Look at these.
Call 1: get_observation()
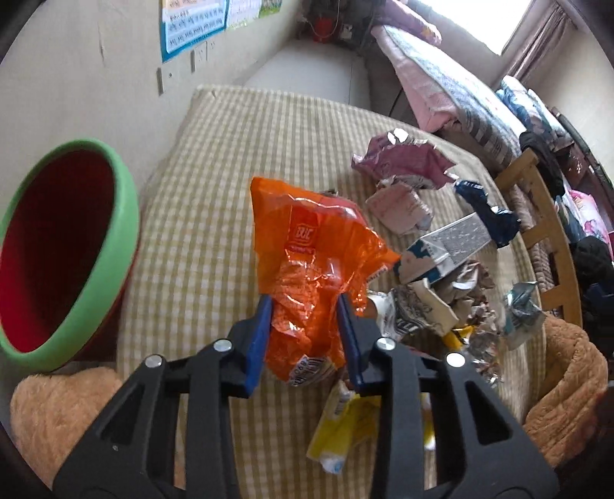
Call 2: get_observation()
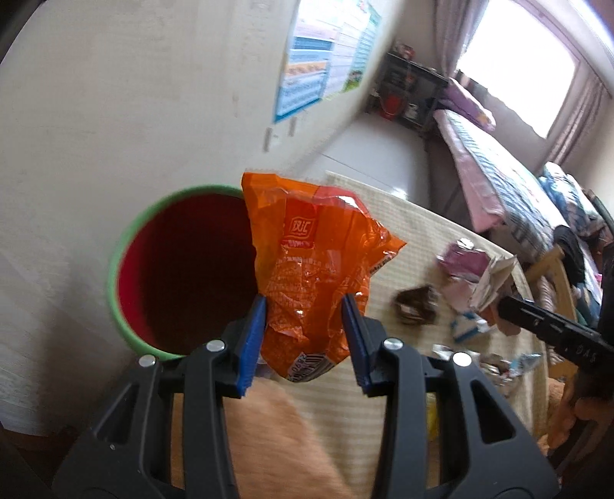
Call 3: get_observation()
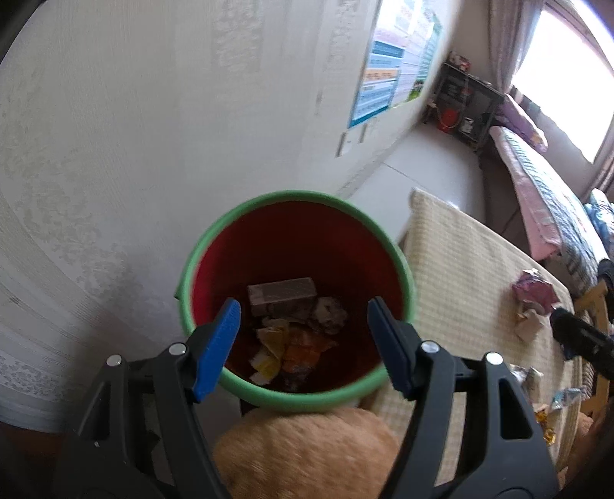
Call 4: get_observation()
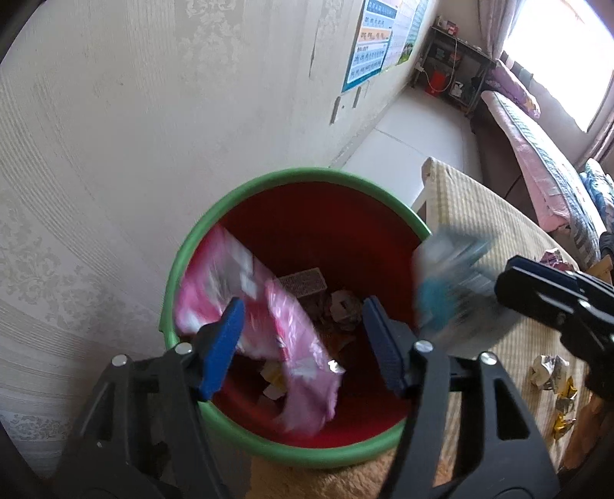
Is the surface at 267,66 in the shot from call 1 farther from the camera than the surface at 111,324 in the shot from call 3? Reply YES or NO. YES
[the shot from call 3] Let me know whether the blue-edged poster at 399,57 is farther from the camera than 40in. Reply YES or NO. NO
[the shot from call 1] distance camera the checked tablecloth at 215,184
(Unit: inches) 8.2in
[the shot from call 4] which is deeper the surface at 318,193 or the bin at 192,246 the surface at 318,193
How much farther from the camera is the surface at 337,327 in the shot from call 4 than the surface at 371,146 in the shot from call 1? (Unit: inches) 3.1in
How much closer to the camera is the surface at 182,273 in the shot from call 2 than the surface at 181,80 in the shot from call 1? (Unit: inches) 5.9in
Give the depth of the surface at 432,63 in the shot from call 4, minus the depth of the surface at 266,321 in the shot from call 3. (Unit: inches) 48.0in
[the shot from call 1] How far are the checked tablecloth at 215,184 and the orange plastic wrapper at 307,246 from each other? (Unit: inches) 5.0in
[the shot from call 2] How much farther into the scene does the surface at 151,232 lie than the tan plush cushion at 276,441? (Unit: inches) 6.3in
